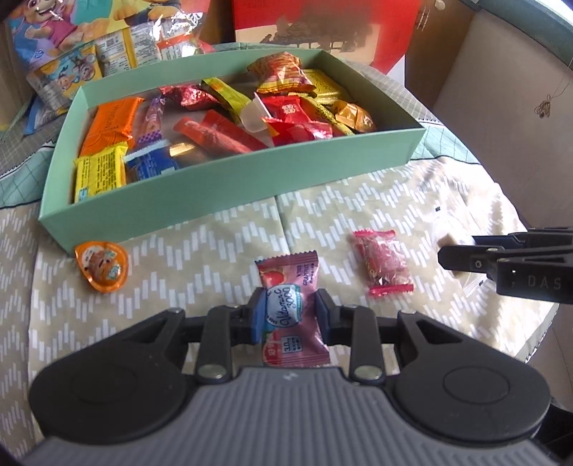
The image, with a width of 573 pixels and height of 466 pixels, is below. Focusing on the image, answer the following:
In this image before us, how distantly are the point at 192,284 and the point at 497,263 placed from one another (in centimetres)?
20.1

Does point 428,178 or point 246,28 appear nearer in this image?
point 428,178

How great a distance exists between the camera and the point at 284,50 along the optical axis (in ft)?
1.133

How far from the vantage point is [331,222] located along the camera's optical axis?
0.791 ft

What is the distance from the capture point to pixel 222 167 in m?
0.184

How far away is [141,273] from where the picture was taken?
7.20 inches

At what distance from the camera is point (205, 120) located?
0.917ft

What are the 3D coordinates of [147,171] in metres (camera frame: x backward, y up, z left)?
(-0.218, 0.054, 0.131)

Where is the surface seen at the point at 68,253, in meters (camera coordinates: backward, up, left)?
(-0.168, -0.020, 0.186)

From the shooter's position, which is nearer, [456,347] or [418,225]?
[456,347]

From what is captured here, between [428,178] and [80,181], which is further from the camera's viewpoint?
[428,178]

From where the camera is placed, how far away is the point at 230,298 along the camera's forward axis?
187 millimetres

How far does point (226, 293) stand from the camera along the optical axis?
18.8 centimetres

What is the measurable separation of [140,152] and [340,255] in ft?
0.733

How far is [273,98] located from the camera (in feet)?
0.998

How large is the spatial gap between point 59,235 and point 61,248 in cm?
3.9

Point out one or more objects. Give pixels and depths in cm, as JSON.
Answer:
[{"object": "green box", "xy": [250, 179], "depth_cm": 20.9}, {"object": "pink-red wrapped candy", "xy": [383, 263], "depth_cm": 20.6}, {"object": "orange jelly cup", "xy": [102, 267], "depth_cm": 16.1}]

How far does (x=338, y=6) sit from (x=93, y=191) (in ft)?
1.872
